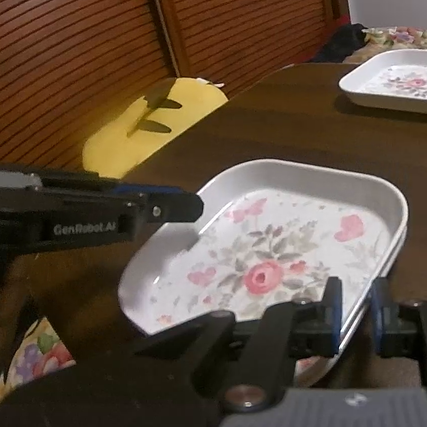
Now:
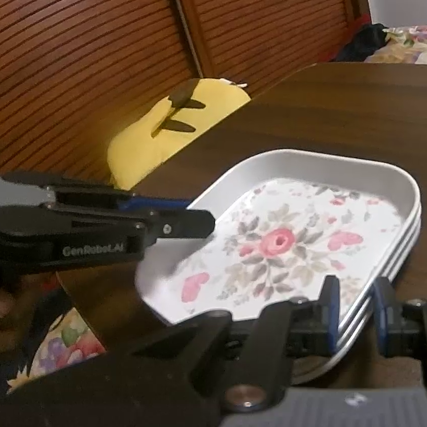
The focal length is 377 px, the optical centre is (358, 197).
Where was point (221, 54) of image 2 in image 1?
[198, 53]
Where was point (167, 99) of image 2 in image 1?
[142, 99]
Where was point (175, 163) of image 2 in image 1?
[148, 167]
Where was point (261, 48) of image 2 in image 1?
[238, 47]
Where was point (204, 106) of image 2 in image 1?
[180, 106]
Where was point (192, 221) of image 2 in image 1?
moved
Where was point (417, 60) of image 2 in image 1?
hidden
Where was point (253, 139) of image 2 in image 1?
[228, 143]
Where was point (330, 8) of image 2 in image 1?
[309, 8]
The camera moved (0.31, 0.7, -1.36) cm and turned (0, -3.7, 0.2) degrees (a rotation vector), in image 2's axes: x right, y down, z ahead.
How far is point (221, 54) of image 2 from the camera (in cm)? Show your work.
Same point in image 1: (198, 53)
Lens distortion: too large to triangulate
Estimated depth ≈ 91.1 cm
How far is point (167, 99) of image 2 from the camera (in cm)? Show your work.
Same point in image 1: (142, 99)
Lens distortion: too large to triangulate
Estimated depth ≈ 73.0 cm
